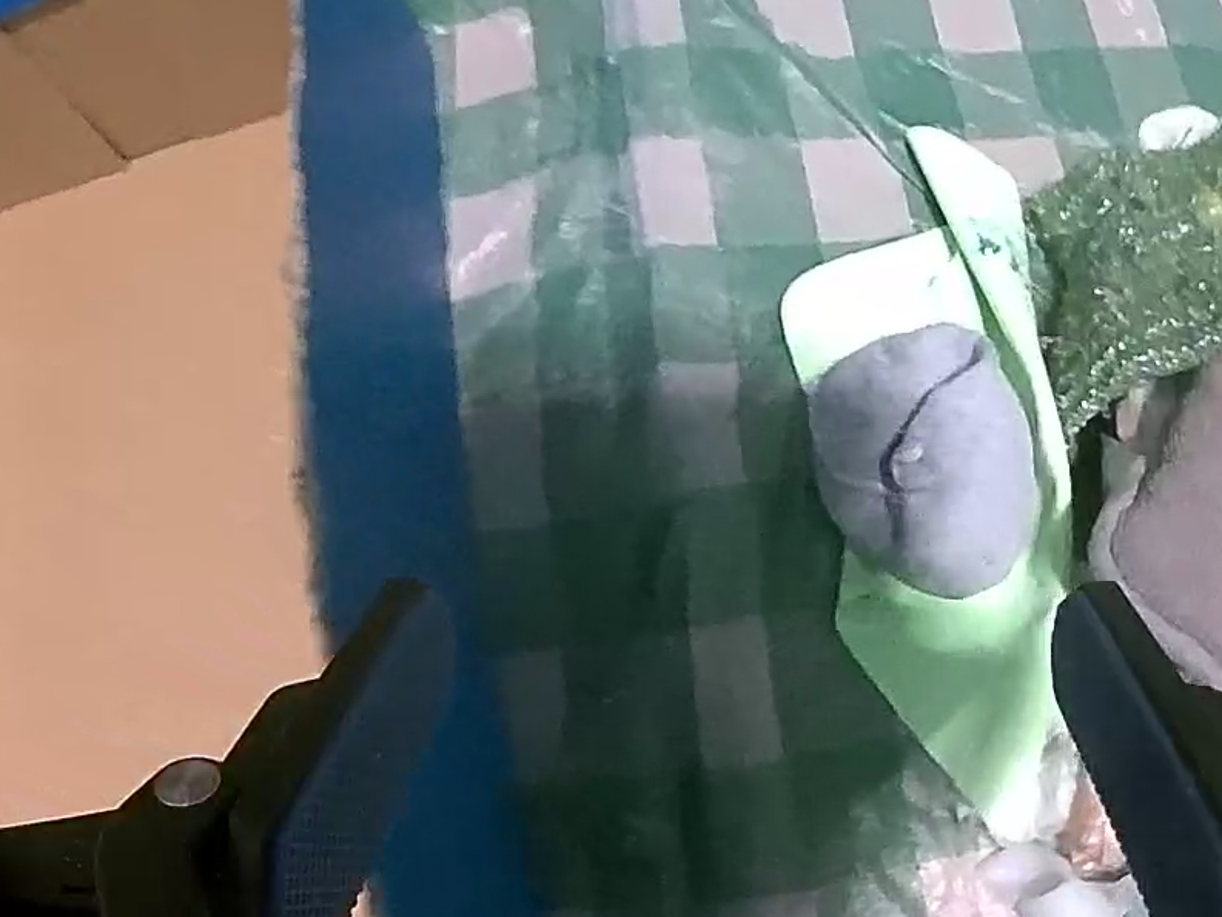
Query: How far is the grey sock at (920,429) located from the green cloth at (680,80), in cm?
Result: 13.6
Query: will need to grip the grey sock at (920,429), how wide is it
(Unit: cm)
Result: 5.1
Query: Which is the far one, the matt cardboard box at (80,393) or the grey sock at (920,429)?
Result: matt cardboard box
